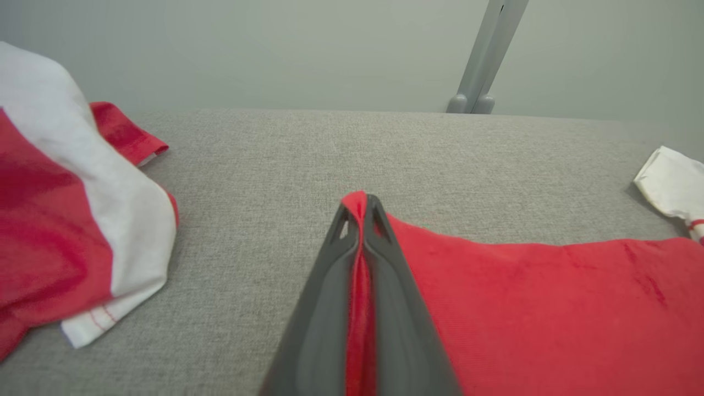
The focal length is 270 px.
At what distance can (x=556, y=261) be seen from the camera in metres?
0.147

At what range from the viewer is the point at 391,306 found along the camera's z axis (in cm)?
6.4

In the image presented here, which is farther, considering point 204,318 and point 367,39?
point 367,39

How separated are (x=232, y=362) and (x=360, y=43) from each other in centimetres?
52.3

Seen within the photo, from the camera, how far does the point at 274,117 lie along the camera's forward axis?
0.808 feet

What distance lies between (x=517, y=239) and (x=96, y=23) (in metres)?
0.671

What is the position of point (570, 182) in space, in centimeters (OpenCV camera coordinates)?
(16.8, -0.6, 20.2)

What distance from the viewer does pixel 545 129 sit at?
26.4cm

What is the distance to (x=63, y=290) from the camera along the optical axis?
11.0 centimetres

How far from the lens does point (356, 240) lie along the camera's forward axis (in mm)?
84

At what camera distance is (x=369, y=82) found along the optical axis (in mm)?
553

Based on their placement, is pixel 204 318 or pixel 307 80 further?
pixel 307 80

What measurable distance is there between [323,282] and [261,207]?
111 millimetres

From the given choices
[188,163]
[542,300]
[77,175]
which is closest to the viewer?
[77,175]

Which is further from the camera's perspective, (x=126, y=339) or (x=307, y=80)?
(x=307, y=80)

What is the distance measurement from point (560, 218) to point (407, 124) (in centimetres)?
14.2

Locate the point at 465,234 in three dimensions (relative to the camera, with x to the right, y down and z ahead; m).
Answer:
(0.068, 0.027, 0.161)

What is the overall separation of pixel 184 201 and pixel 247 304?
0.084m

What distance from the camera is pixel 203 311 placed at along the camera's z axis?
123mm

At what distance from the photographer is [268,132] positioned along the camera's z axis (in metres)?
0.228

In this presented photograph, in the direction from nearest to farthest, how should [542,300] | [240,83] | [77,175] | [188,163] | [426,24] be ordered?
[77,175] < [542,300] < [188,163] < [426,24] < [240,83]

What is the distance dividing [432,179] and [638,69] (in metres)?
0.702

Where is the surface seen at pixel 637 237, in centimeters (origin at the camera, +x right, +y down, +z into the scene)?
(18.7, 3.2, 16.6)
